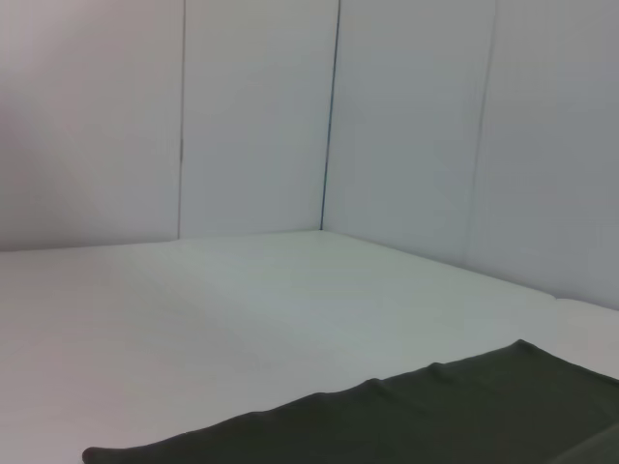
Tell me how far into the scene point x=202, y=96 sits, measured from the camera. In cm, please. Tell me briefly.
It's about 113.9 centimeters away.

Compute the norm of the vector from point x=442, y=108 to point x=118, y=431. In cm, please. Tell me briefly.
About 89.8 centimeters.

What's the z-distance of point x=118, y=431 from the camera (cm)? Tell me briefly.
Close to 45.2 centimeters.

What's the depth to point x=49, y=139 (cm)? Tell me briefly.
The depth is 98.7 centimeters.

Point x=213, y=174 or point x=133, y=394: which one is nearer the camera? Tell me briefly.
Closer: point x=133, y=394

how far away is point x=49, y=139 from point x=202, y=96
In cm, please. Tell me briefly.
About 29.4 centimeters apart.

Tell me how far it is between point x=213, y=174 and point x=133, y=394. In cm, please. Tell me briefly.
About 72.2 centimeters apart.

